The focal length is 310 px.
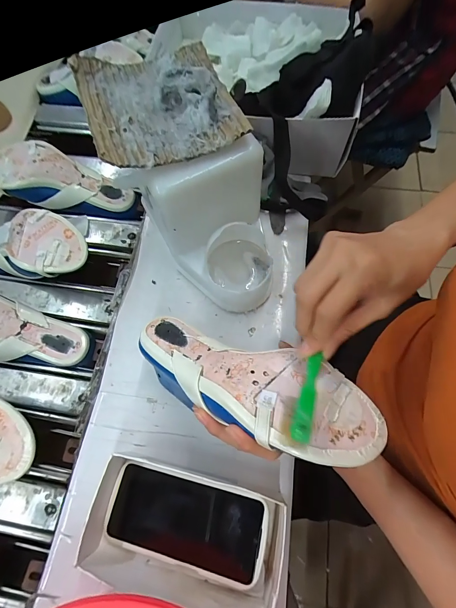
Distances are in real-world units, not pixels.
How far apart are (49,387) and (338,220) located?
1.309 metres

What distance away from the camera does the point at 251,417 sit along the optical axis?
22.4cm

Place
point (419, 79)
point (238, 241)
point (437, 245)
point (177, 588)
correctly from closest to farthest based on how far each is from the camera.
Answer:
point (437, 245) < point (177, 588) < point (238, 241) < point (419, 79)

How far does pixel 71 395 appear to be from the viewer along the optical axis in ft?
1.398

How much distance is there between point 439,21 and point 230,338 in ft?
2.186

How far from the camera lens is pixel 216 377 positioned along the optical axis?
260 mm

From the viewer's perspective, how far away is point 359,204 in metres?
1.404

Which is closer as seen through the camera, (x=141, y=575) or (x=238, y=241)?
(x=141, y=575)

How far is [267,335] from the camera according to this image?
41.7 cm

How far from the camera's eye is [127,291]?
443 mm

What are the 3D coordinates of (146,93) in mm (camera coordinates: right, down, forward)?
(-92, -238, 348)

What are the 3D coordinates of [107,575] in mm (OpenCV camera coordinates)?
(-113, 255, 288)

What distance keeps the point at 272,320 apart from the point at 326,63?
34.7 cm

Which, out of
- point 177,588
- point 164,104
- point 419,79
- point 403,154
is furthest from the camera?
point 403,154

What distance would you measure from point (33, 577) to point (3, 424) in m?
0.177

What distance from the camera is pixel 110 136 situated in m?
0.318

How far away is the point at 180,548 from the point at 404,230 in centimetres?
36.8

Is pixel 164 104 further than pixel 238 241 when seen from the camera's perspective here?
No

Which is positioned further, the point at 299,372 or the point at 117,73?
the point at 117,73

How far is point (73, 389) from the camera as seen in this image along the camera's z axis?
1.407ft

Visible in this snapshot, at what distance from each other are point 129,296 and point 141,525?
0.276 metres

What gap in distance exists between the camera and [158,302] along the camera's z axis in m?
0.442

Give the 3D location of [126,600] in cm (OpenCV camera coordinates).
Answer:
(-7.9, 22.9, 23.7)
